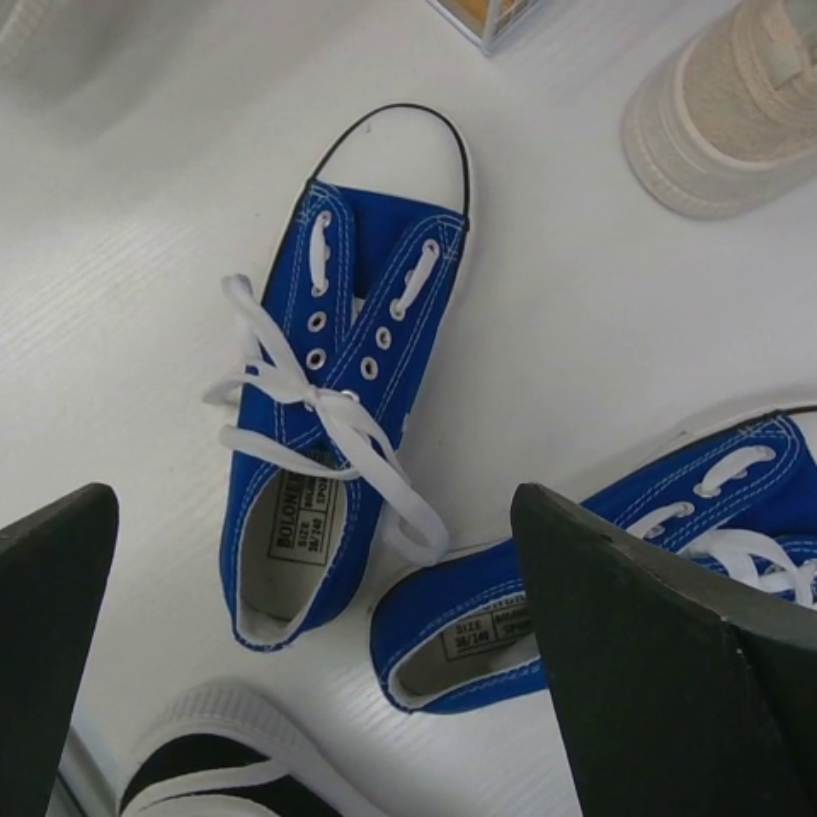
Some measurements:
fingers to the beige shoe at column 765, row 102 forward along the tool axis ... 0.179 meters
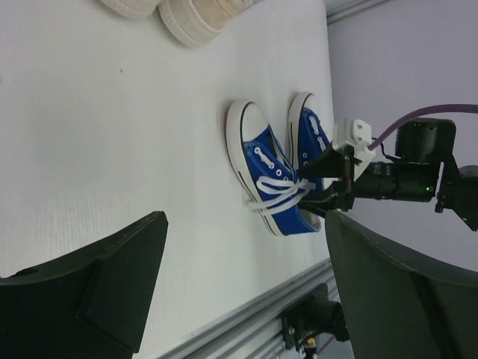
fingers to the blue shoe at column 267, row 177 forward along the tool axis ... 0.198 meters
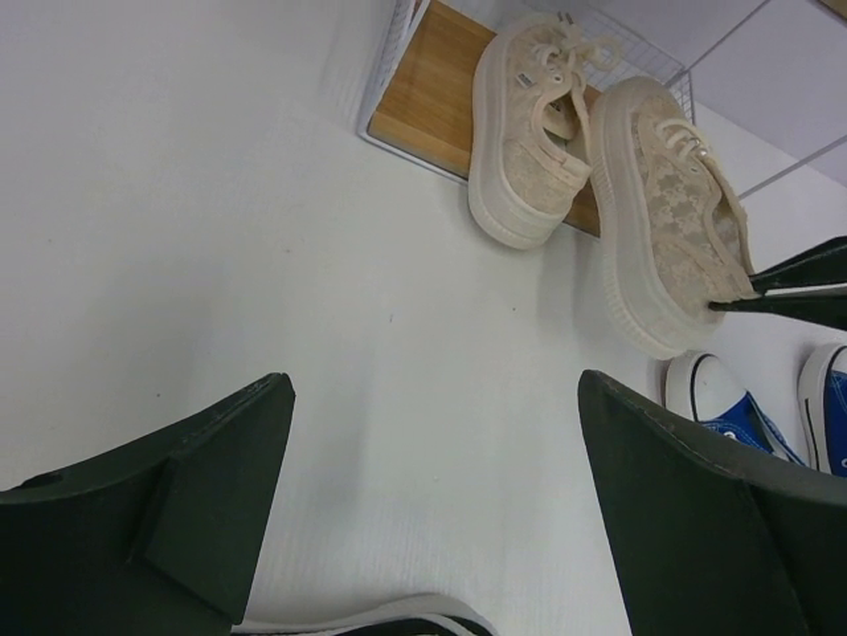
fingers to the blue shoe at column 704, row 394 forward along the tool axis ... 0.153 meters
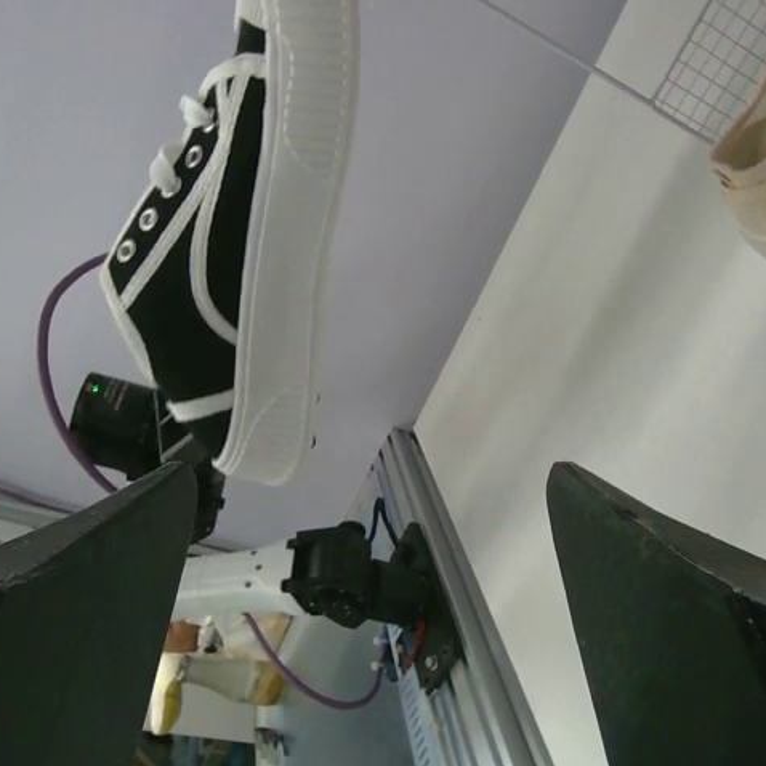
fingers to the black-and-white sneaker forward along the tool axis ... 0.123 meters
